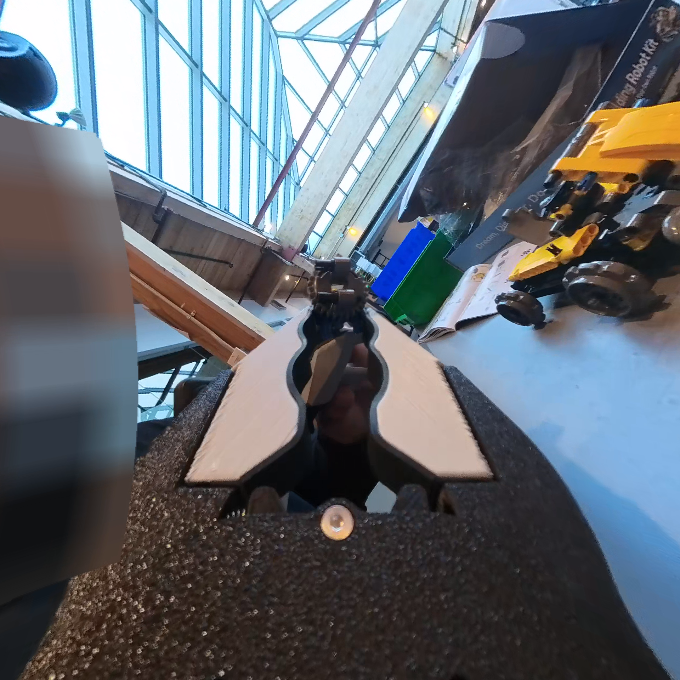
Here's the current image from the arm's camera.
(1) When you look at this picture and think about how far things are from the camera, which would you say is nearer, the spot at pixel (408, 343) or the yellow toy truck located at (603, 235)?
Solution: the spot at pixel (408, 343)
(2) Give the depth of the table located at (574, 397) relative to the camera.
Solution: 15.8 cm
(3) How much distance separates the camera from the spot at pixel (476, 447)?
Solution: 7.0 cm
(4) In this image, is the spot at pixel (216, 436) over 9 cm away from the camera? Return a boolean.
Solution: false
(5) Is the spot at pixel (28, 71) nearer the camera than the spot at pixel (297, 476) is? Return a boolean.
Solution: false
(6) If you measured straight from the table located at (574, 397) to the yellow toy truck located at (603, 235) with a ruler, what would you get?
Solution: 9.0 cm
(7) Estimate, in the real 3D scene, the distance from the spot at pixel (297, 476) to the spot at pixel (408, 343).
Solution: 6.0 cm
(8) Which sits closer to the camera, the spot at pixel (588, 398) or the spot at pixel (623, 432), in this frame?
Solution: the spot at pixel (623, 432)
